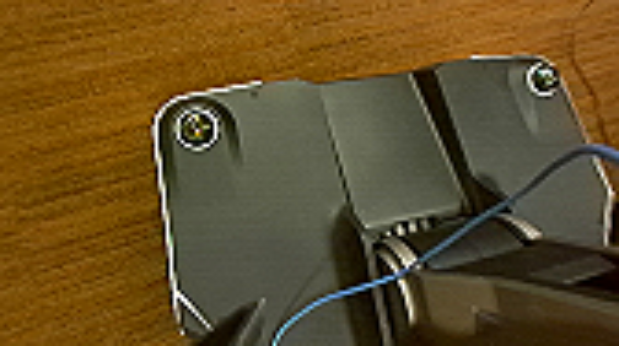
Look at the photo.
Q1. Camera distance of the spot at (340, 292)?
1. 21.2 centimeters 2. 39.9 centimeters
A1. 2.

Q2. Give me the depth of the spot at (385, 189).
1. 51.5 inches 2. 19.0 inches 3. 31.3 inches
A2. 2.

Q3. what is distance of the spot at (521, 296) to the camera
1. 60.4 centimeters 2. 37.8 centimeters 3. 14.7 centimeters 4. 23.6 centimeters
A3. 4.

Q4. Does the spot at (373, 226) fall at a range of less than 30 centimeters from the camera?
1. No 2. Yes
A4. 1.

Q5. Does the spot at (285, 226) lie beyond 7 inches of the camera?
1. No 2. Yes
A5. 2.

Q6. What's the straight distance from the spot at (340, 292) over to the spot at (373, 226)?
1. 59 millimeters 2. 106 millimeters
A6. 2.

